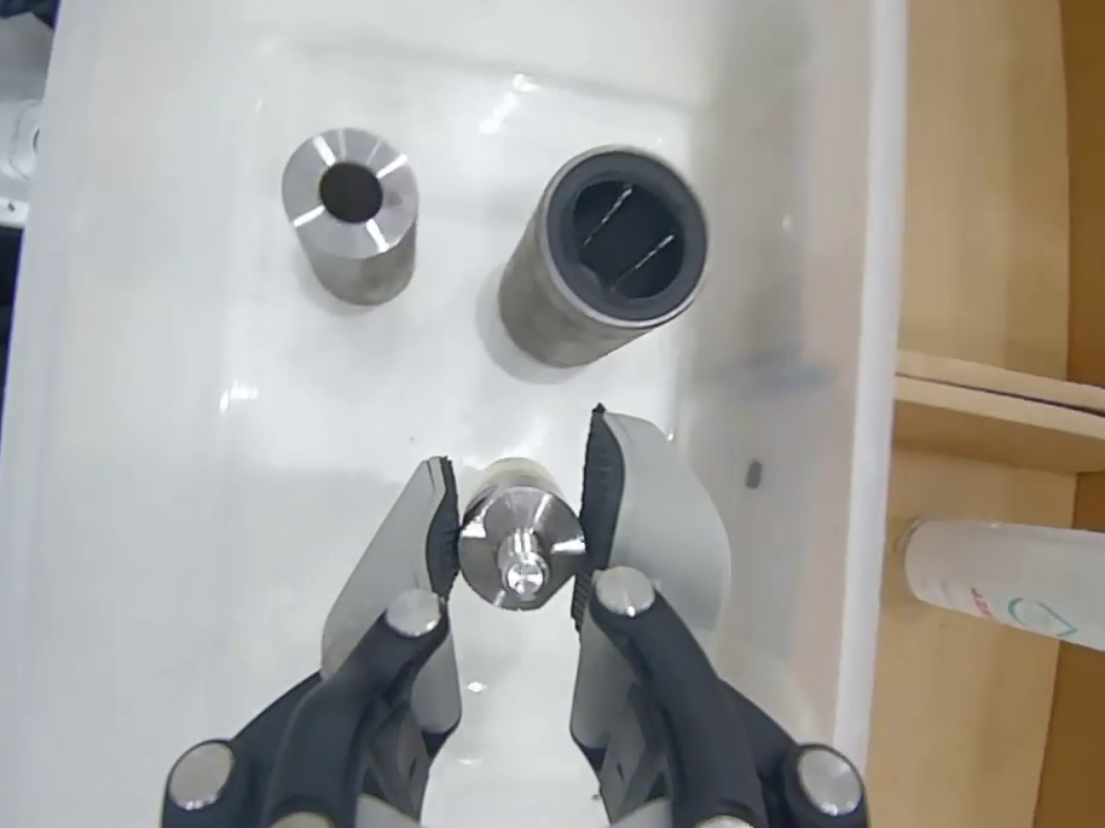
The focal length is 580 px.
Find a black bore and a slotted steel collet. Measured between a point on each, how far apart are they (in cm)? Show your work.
Black bore: at (608, 249), depth ≈ 18.6 cm
Slotted steel collet: at (353, 214), depth ≈ 17.4 cm
Difference in the image plane ≈ 7.9 cm
Depth difference = 18.6 - 17.4 = 1.2 cm
Straight-line distance = √(difference in the image plane² + depth difference²) = √(7.9² + 1.2²) = 8.0 cm
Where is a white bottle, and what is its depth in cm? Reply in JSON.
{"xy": [1065, 585], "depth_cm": 18.3}
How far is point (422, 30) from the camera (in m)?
0.203
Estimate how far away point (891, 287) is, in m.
0.143
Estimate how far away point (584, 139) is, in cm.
22.8
